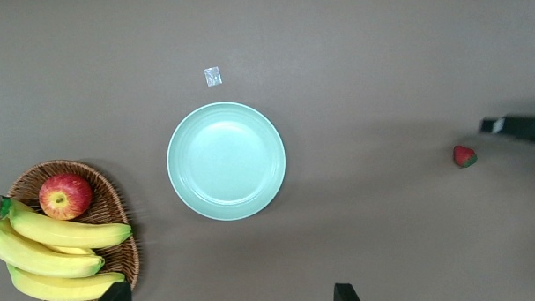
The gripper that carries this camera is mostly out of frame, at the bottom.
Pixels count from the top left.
In the wrist view, how should the gripper be shifted to sit in line with the mint-green plate at column 226, row 159? Roughly is fine. Reply in plain English. 0.04 metres left and 0.03 metres up to line up with the mint-green plate at column 226, row 159.
Along the line the hand is pointing, how far ahead of the fingertips does the mint-green plate at column 226, row 159 lie? Roughly is fine. Reply in plain English. Around 0.42 metres forward.
